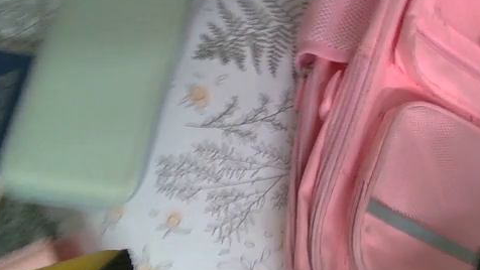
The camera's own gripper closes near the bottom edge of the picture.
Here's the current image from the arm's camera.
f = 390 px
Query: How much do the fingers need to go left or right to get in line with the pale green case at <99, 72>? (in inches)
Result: Left 4.8 in.
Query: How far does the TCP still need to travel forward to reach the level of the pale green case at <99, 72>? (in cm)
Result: 15.3 cm.
